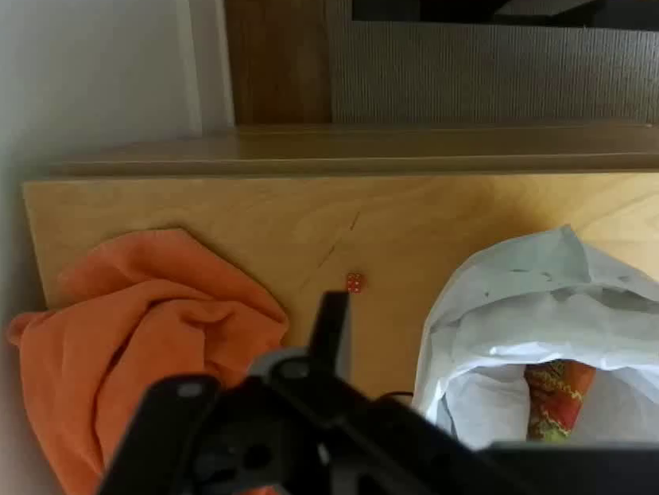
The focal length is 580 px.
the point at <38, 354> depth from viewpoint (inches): 24.2
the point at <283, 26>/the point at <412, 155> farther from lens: point at <283, 26>
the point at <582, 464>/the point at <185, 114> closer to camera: point at <582, 464>
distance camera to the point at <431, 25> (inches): 48.8
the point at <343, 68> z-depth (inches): 51.0
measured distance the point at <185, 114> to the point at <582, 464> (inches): 42.6
